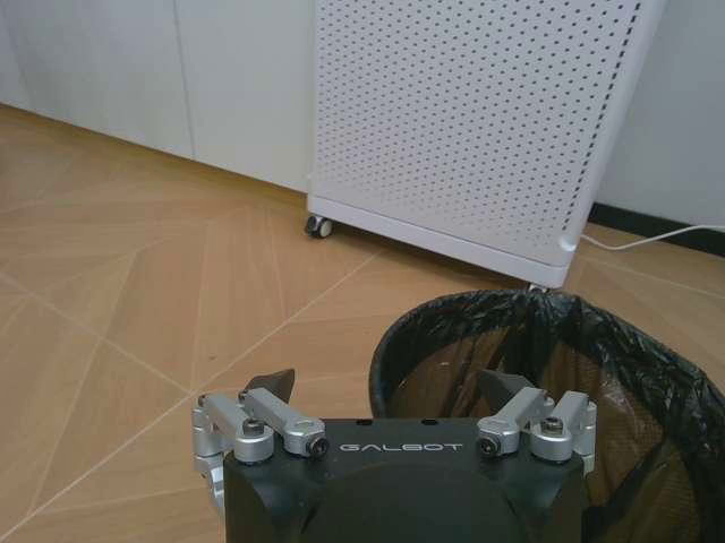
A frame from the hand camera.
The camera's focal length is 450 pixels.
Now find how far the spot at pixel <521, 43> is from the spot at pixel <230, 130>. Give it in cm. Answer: I get 73.2 centimeters.
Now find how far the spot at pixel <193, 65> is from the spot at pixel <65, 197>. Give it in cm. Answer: I get 46.2 centimeters.
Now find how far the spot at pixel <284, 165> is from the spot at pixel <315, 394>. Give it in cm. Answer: I get 64.2 centimeters.
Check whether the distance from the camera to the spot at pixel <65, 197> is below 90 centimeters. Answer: No
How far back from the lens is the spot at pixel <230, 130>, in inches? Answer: Looks like 44.2 inches.
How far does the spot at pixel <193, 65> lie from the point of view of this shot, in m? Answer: Around 1.093 meters.
